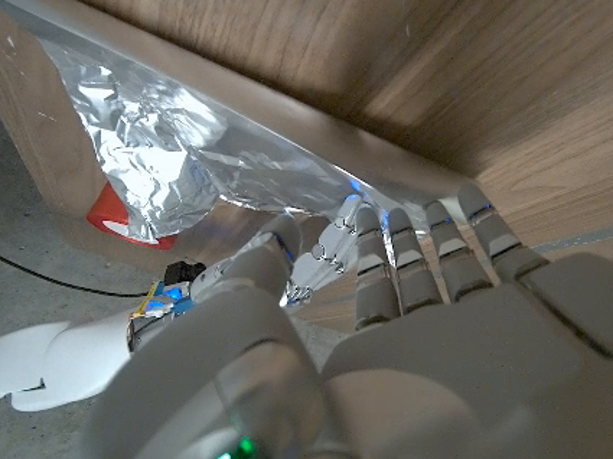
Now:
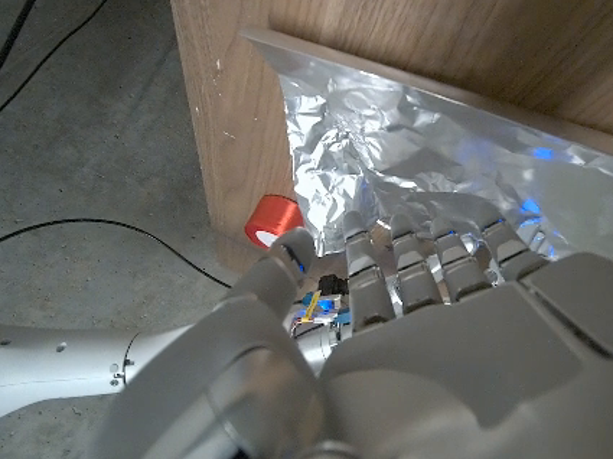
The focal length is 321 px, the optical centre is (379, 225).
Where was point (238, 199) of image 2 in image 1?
[77, 182]
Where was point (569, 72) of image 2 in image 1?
[379, 106]
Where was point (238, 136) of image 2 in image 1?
[60, 118]
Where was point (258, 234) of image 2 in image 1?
[106, 223]
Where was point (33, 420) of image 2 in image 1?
out of view
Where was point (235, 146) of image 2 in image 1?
[58, 128]
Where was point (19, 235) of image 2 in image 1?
out of view
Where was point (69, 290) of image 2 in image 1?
out of view
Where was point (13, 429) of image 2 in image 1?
out of view
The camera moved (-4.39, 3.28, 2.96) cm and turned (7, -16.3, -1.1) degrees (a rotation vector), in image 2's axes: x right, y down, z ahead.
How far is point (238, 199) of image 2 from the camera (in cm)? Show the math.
In image 1: (77, 182)
Lens distortion: small
With the camera's turn undone = (77, 182) rotated by (-7, 16.3, 1.1) degrees = (218, 222)
Shift in y = 222 - 199 = 23 px
Pixels from centre = 222 - 225 = -3 px
Depth = (focal length * move down - pixels from centre * move ahead) / shift = (321 * 3.28 - (-3) * 2.96) / 23 = (1052.88 - (-8.88)) / 23 = 1061.76 / 23 = 46.2 cm
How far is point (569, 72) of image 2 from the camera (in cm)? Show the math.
In image 1: (379, 106)
Lens distortion: small, but non-square pixels can throw off triangulation
Estimated depth ≈ 17.8 cm
